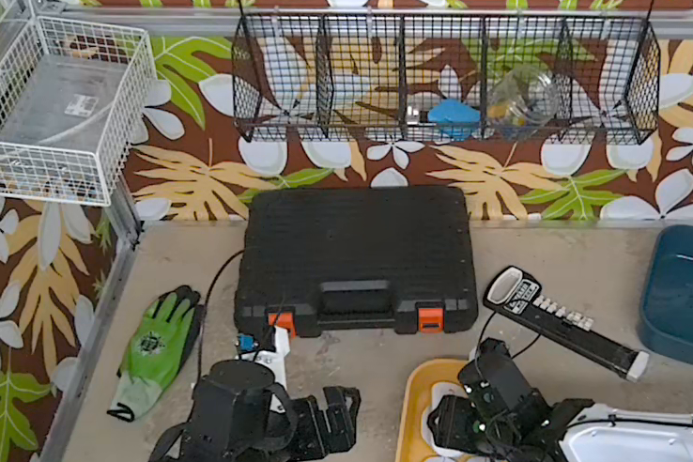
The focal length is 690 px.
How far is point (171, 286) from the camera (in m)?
1.117
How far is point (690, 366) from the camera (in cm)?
104.3
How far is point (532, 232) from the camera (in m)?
1.231
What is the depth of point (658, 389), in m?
1.022
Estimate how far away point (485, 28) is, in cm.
92.7
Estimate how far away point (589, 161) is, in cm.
116.2
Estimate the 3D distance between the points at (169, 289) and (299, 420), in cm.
53.0
